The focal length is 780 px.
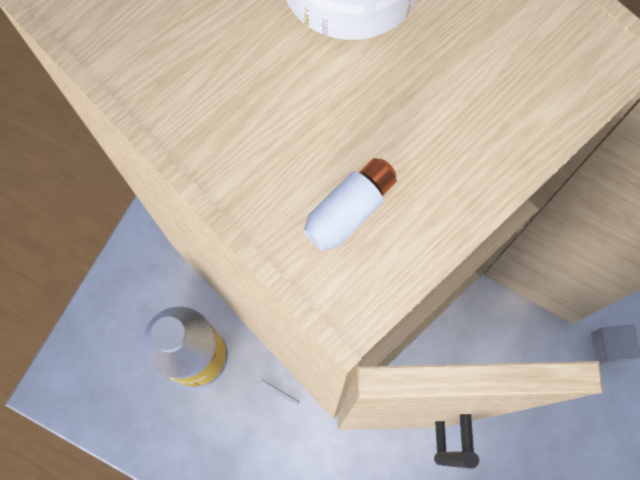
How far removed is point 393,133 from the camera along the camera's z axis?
383mm

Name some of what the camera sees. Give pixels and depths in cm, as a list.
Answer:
- cube [615,344]: 81.4 cm

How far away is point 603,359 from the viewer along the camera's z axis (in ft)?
2.69

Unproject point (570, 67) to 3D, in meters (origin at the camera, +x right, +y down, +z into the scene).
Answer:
(0.126, -0.087, 0.393)

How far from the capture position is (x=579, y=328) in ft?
2.80

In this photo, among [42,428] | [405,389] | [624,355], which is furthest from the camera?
[42,428]

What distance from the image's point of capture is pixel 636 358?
810 mm

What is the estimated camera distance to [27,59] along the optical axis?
5.610 ft

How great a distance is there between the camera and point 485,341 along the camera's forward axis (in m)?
0.85

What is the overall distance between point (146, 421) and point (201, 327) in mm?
169

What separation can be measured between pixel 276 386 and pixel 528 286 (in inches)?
11.35

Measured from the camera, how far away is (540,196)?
60.8cm

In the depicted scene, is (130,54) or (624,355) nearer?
(130,54)

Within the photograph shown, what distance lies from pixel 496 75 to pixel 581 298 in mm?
436

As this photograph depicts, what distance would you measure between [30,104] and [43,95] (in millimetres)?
34

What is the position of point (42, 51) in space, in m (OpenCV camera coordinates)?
(-0.144, -0.098, 0.405)

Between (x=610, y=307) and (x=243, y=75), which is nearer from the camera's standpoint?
(x=243, y=75)

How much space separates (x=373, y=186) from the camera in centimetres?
35.5
